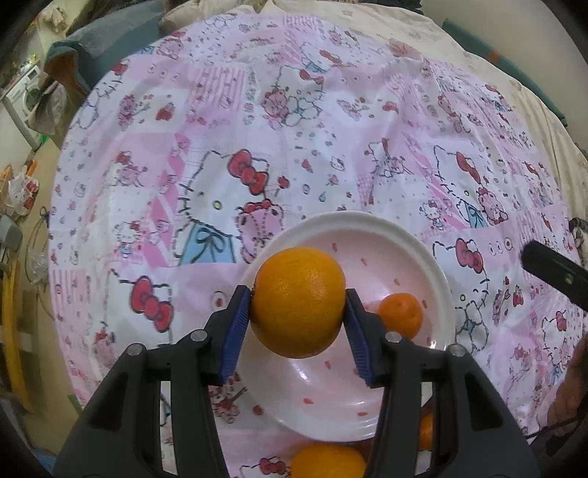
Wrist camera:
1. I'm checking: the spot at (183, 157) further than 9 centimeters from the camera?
yep
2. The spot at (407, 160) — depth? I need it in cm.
26.1 centimeters
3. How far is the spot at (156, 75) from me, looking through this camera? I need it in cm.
22.3 centimeters
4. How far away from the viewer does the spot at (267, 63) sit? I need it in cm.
29.3 centimeters
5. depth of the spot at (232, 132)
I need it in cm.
25.0 centimeters
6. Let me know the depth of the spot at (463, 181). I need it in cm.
25.3 centimeters
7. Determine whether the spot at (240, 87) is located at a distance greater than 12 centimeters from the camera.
yep
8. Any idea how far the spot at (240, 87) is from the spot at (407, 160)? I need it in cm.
26.4 centimeters
